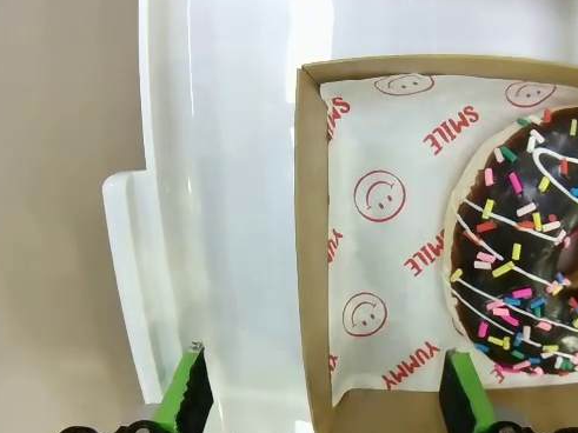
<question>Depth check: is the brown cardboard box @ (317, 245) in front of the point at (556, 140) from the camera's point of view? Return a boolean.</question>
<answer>False</answer>
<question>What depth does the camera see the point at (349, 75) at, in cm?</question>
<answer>13.0</answer>
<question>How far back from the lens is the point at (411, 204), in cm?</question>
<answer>14.3</answer>
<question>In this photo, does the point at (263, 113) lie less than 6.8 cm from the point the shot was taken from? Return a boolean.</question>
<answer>False</answer>
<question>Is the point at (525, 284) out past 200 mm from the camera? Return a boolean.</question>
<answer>False</answer>
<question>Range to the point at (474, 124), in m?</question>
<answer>0.134</answer>
